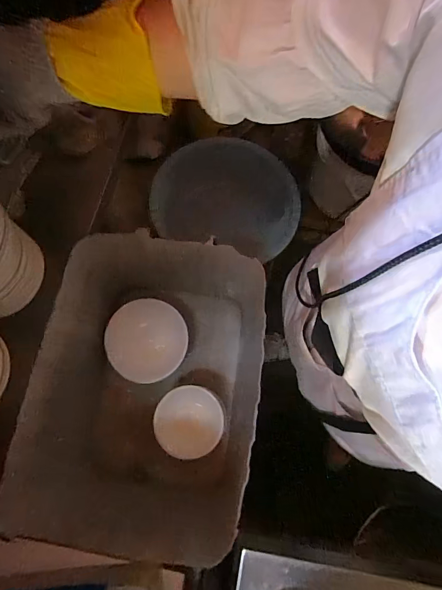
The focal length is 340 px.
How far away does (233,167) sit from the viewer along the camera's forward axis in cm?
93.5

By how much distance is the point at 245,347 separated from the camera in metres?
0.85

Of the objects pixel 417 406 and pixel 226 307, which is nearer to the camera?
pixel 417 406

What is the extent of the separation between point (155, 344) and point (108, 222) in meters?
0.32

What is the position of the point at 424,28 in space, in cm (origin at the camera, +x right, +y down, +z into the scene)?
(10.2, -13.3, 17.2)

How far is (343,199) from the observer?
798 mm

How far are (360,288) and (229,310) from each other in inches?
28.46

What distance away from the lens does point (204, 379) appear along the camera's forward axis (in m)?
0.90

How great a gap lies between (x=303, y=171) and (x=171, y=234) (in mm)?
394

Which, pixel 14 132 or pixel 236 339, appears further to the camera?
pixel 236 339

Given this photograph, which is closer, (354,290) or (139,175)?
(354,290)

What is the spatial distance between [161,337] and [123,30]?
0.65 metres

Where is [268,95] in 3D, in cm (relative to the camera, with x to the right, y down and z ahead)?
(3.8, -15.9, 27.5)

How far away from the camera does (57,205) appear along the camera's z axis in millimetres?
788

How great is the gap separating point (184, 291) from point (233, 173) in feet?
1.14

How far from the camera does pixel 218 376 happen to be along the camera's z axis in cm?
91.0

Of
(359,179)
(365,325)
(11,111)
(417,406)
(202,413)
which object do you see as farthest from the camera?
(202,413)

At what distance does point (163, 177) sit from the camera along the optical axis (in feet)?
2.91

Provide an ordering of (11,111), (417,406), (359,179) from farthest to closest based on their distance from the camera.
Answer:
(359,179)
(11,111)
(417,406)

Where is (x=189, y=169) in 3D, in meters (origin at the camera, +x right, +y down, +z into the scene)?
(-0.082, -0.329, 0.907)

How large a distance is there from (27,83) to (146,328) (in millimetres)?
572

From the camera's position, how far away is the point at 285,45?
0.795 feet

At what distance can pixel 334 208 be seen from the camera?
0.86 metres
